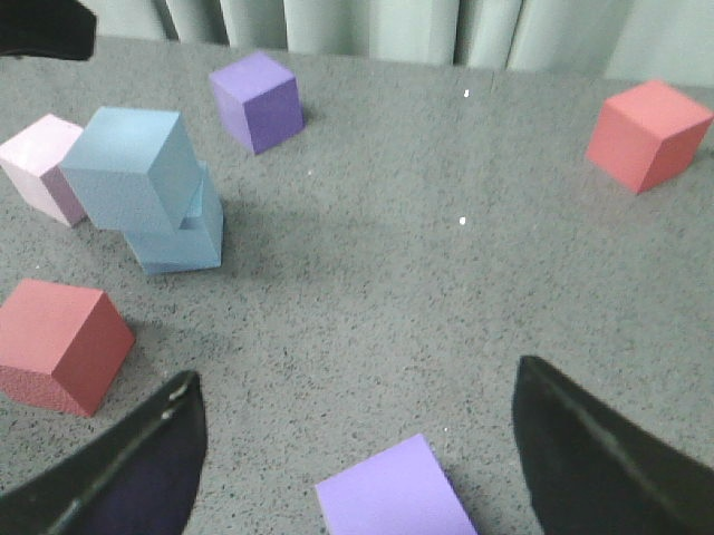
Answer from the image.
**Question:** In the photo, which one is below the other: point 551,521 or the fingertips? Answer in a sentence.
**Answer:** Point 551,521 appears below the fingertips in the photo.

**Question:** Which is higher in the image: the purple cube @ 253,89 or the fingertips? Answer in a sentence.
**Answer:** In the image, the purple cube @ 253,89 appears higher than the fingertips.

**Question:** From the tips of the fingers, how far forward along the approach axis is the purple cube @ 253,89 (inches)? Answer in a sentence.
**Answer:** The approach-axis offset between the TCP and the purple cube @ 253,89 is 17 in.

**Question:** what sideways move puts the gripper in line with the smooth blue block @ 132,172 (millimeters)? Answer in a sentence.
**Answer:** The left-right offset of the smooth blue block @ 132,172 with respect to the end effector is 141 mm to the left.

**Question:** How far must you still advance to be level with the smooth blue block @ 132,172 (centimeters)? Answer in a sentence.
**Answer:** Counting only the direction the gripper points, the smooth blue block @ 132,172 is ahead of the jaw tips by 24 cm.

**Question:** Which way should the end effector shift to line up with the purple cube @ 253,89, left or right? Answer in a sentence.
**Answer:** Measured against the claw, the purple cube @ 253,89 lies left.

